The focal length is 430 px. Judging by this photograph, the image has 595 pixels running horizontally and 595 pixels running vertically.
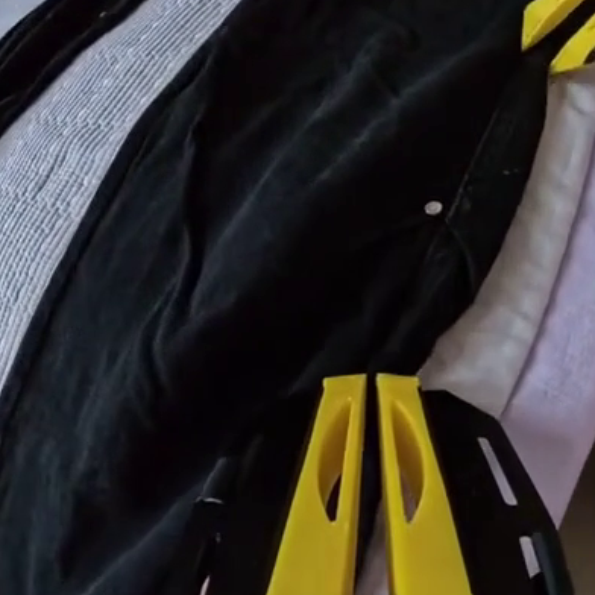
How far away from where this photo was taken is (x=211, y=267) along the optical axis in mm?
231

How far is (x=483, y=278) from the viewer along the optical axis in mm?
209

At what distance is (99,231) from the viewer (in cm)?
28.5

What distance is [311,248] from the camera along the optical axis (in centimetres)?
21.6

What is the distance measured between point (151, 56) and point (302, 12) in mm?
164

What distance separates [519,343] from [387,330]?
0.071 metres

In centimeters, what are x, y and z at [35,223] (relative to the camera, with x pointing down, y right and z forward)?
(-6.8, -22.8, 34.0)

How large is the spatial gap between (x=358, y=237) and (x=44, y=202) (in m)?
0.289

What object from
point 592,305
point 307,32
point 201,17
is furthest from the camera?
point 201,17

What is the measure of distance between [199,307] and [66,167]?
0.235 meters

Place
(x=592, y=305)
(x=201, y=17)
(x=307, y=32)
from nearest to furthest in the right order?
(x=592, y=305)
(x=307, y=32)
(x=201, y=17)

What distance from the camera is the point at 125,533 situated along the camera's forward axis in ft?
0.708

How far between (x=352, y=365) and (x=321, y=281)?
4.5 cm

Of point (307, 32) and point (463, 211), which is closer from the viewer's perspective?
point (463, 211)

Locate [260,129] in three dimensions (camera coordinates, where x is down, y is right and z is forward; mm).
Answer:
(-107, -26, 268)

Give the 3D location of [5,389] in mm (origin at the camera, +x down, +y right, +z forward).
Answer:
(59, -224, 284)

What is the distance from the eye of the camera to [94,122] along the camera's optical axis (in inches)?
14.02

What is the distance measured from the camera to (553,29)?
21.9 centimetres

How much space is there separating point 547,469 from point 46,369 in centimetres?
32.3

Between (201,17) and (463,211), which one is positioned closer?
(463,211)

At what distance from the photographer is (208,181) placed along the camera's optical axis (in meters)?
0.264

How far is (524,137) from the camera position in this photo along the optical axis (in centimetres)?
22.2

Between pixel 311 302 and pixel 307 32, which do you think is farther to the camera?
pixel 307 32
